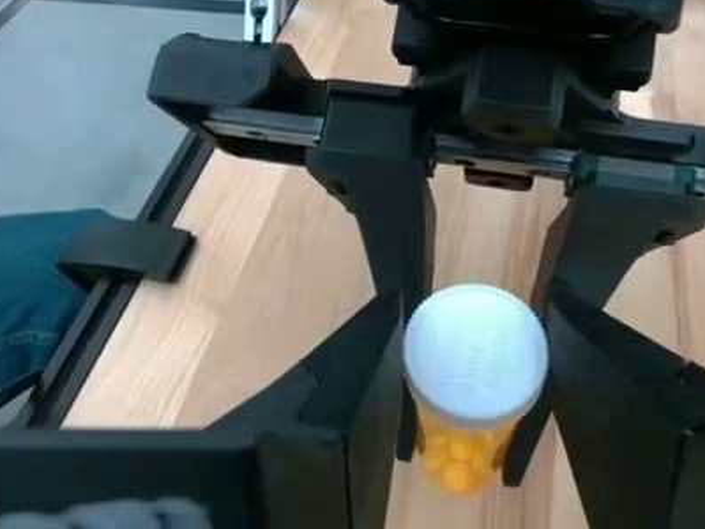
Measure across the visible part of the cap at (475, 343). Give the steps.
Actual size ≈ 2.6 cm
Edge pixels: (475, 285), (475, 427)
Apparent size = 427 − 285 = 142 px
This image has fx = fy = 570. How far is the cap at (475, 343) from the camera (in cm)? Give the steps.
Distance from the camera = focal length × actual size / apparent size = 570 × 2.6 / 142 = 10.4 cm
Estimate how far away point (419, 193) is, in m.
0.14
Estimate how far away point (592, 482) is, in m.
0.08
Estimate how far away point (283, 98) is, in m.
0.14
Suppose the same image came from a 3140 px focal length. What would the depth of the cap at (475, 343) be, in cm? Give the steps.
Distance from the camera = focal length × actual size / apparent size = 3140 × 2.6 / 142 = 57.5 cm
